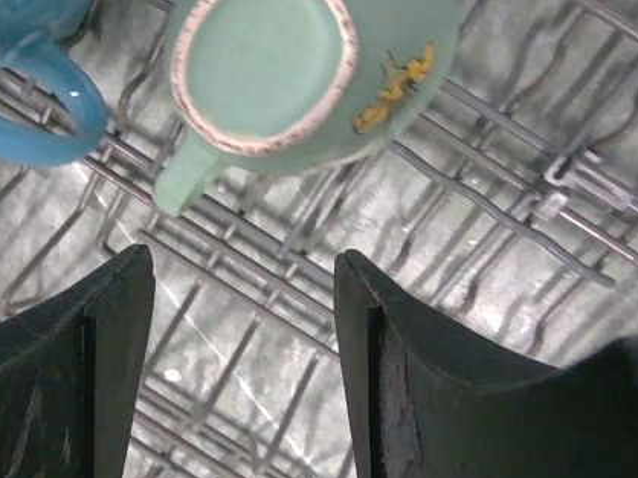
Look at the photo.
Operator: Answer right or left: which side of the gripper is the dish rack seen at (x=554, y=205) on in the image?
Robot: Right.
Operator: which direction should the gripper slide sideways so it gets closer to the teal mug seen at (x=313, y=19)?
Robot: Right.
Operator: If a person carried the dish rack seen at (x=554, y=205) to the teal mug, would they be moving it farther from the camera or closer to the camera?
Robot: Closer.
Operator: Which way does the teal mug have to go in the picture to reach the dish rack seen at (x=554, y=205)? Up or down?
Robot: Down.
